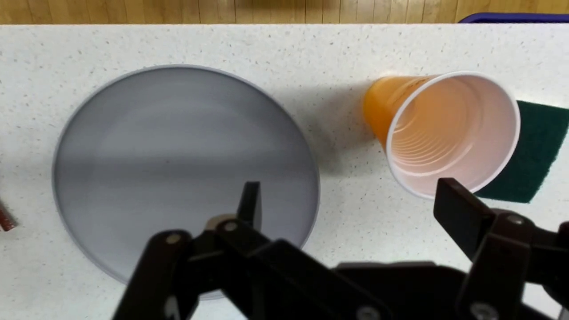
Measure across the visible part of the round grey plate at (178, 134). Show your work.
Real span ≈ 25.3 cm
Opposite edges: (54, 192), (305, 140)
Apparent span = √((305 − 54)² + (192 − 140)²) = 256 px
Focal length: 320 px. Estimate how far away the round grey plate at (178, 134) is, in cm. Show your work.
Depth = focal length × real span / apparent span = 320 × 25.3 / 256 = 31.6 cm
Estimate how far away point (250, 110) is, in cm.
31.6
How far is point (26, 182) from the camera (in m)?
0.329
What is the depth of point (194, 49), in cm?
29.8
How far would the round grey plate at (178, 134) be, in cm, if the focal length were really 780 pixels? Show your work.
Depth = focal length × real span / apparent span = 780 × 25.3 / 256 = 77.1 cm
